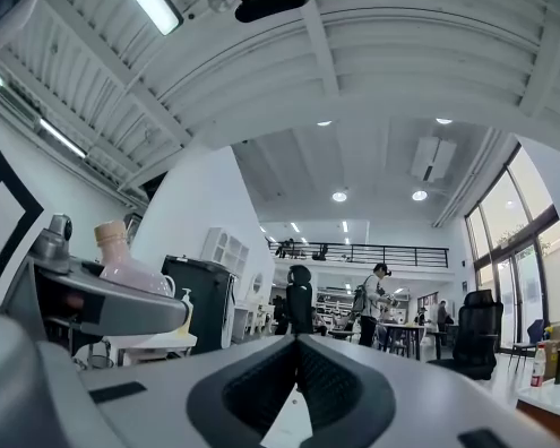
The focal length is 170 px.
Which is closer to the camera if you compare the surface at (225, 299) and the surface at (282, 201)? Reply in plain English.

The surface at (225, 299) is nearer the lens.

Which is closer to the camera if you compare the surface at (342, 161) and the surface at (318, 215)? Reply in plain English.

The surface at (342, 161) is nearer the lens.

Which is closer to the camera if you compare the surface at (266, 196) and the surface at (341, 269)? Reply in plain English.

The surface at (341, 269) is nearer the lens.

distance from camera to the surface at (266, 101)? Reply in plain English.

About 1.53 m from the camera.

